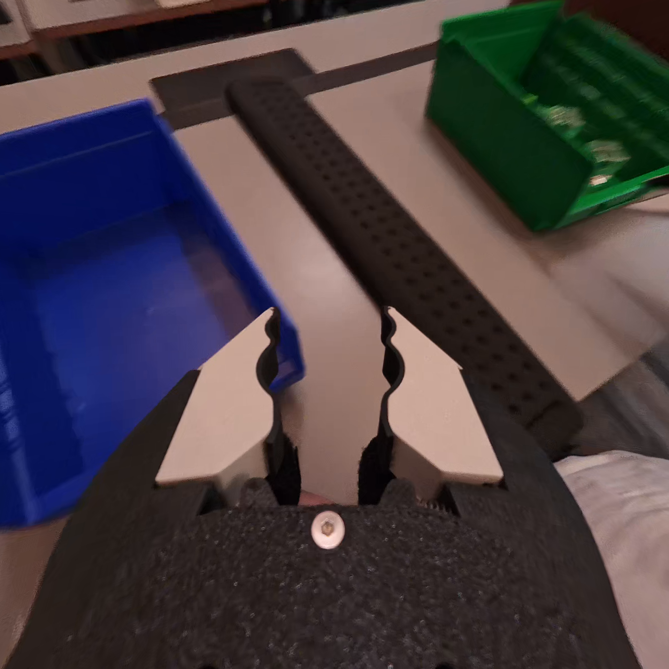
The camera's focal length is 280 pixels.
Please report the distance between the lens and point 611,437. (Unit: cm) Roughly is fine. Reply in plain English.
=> It's 129 centimetres away.
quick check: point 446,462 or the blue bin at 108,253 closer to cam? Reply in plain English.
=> Point 446,462, it seems.
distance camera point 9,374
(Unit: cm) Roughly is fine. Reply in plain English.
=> Its depth is about 22 centimetres.
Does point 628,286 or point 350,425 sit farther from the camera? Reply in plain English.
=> I'd go with point 628,286.
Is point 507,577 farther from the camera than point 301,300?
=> no
